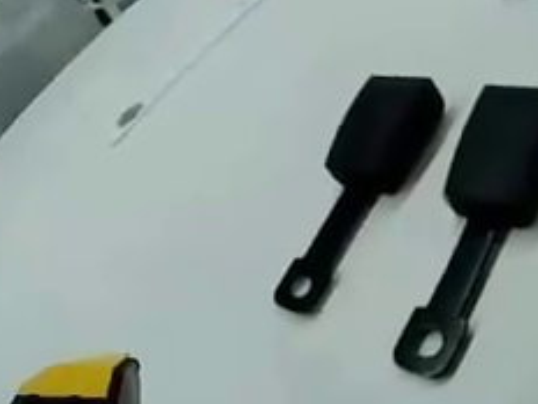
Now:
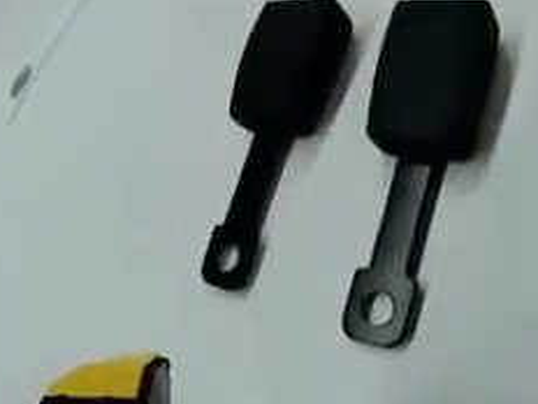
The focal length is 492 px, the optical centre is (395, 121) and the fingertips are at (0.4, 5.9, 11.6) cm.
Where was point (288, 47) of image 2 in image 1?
[385, 116]
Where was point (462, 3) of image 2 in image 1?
out of view
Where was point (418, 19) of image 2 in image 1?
[501, 102]
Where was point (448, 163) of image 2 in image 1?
[512, 227]
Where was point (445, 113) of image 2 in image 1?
[515, 184]
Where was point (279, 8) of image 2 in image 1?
[381, 82]
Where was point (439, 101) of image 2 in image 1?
[511, 173]
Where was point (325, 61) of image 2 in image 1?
[417, 131]
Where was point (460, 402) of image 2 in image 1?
out of view
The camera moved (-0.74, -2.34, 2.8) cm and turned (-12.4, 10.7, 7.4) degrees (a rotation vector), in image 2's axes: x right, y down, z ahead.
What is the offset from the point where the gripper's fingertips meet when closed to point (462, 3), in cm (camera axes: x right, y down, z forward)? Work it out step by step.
In image 1: out of view, so can't triangulate
Depth ≈ 22.0 cm
Right of the camera ≈ 3.1 cm
Down from the camera ≈ -5.4 cm
Offset = (right, down, depth) − fingertips = (3.1, -5.4, 22.0) − (0.4, 5.9, 11.6) = (2.7, -11.3, 10.4) cm
Would the fingertips close on that exact spot? no
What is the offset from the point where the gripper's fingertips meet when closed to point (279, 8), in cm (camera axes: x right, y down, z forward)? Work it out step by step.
In image 1: (381, 82)
Lens distortion: too large to triangulate
Depth ≈ 26.0 cm
Right of the camera ≈ -6.4 cm
Down from the camera ≈ -6.3 cm
Offset = (right, down, depth) − fingertips = (-6.4, -6.3, 26.0) − (0.4, 5.9, 11.6) = (-6.8, -12.2, 14.4) cm
Would the fingertips close on that exact spot? no
